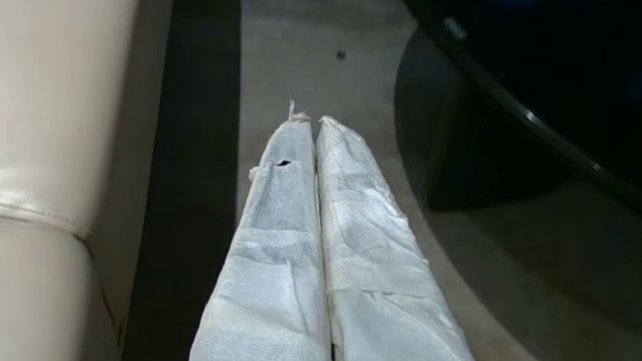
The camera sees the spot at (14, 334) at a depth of 33 cm.
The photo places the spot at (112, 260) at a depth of 47 cm.
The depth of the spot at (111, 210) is 43 cm.
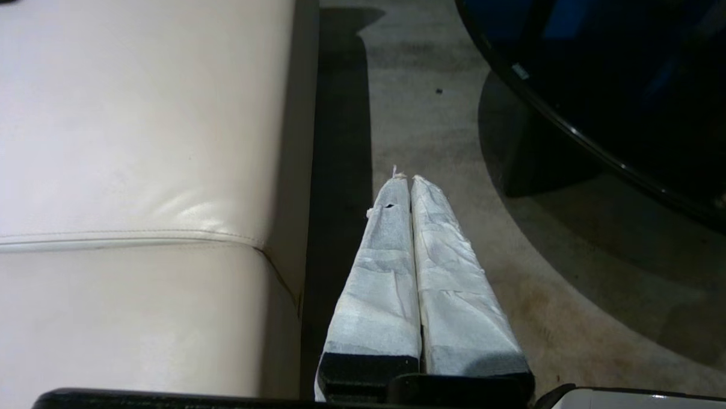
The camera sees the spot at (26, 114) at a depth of 45 cm.
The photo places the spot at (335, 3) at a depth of 129 cm.
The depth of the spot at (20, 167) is 41 cm.
